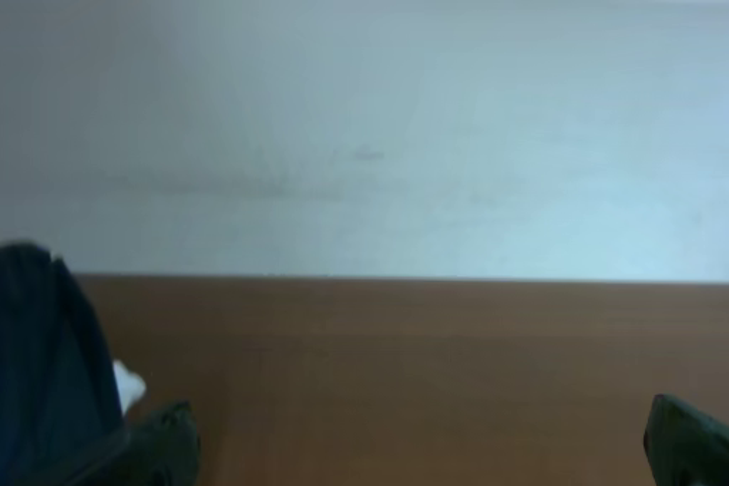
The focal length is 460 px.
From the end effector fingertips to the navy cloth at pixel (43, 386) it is 11.0 in.
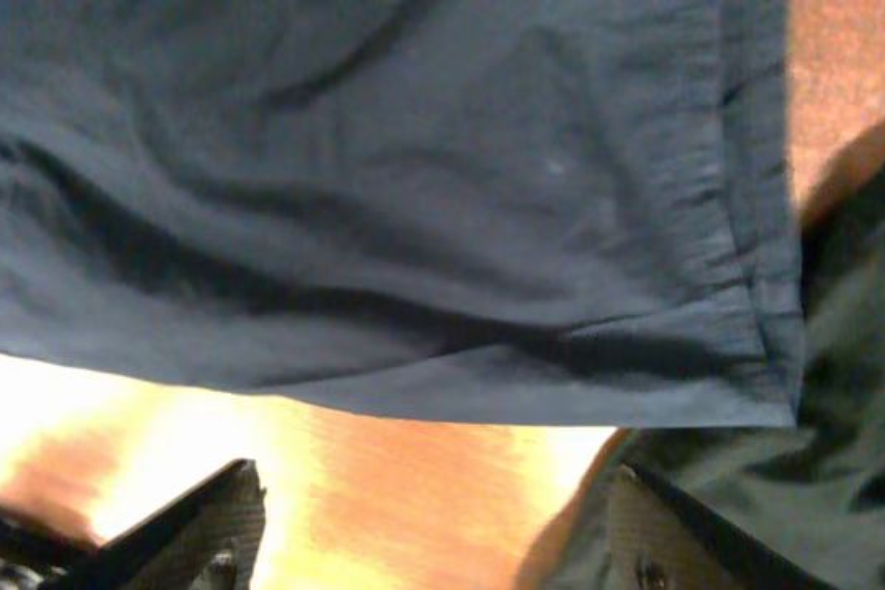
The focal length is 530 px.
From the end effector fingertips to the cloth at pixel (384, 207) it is 7.0 in.
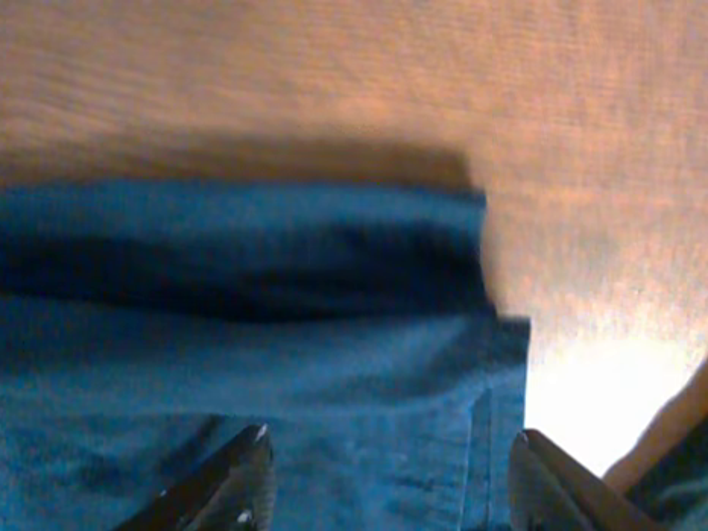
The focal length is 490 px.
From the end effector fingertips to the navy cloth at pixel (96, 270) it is 6.6 in.
